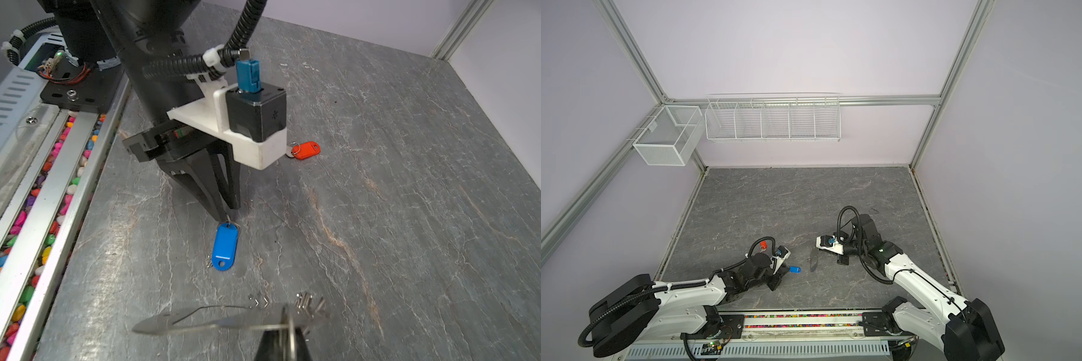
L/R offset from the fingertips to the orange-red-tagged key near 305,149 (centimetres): 4.1 right
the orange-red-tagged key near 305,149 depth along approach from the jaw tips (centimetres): 29.1
